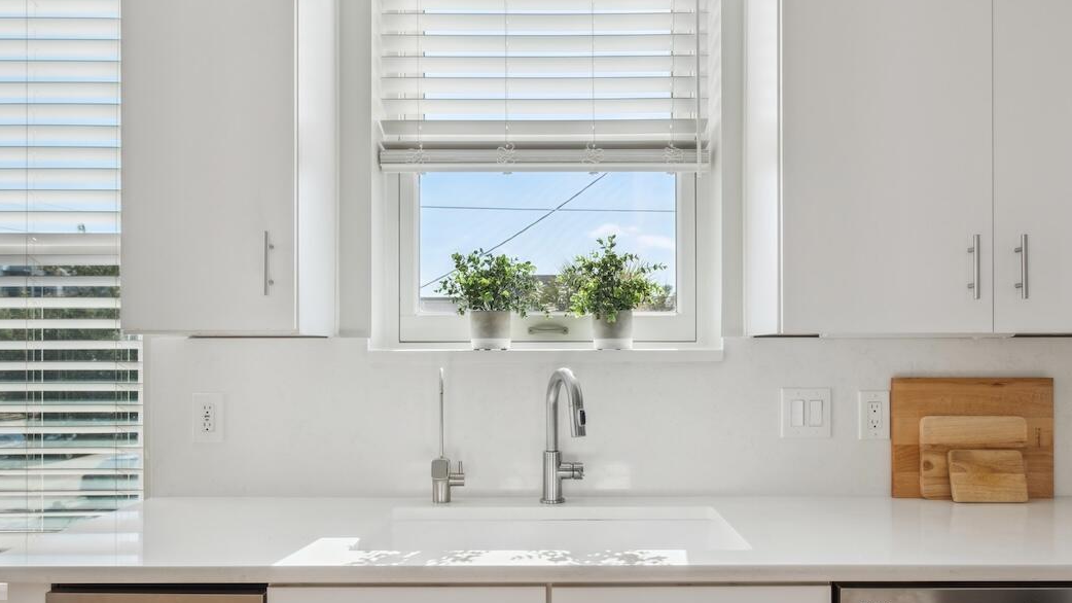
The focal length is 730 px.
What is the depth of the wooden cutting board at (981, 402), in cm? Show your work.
Endpoints: (889, 437), (1053, 437)
Physical size ≈ 39.9 cm
Size in pixels = 1053 - 889 = 164 px
Depth = focal length * physical size / size in pixels = 730 * 39.9 / 164 = 177.6 cm
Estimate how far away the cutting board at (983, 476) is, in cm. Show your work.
Endpoints: (948, 476), (1027, 476)
Physical size ≈ 18.6 cm
Size in pixels = 1027 - 948 = 79 px
Depth = focal length * physical size / size in pixels = 730 * 18.6 / 79 = 171.9 cm
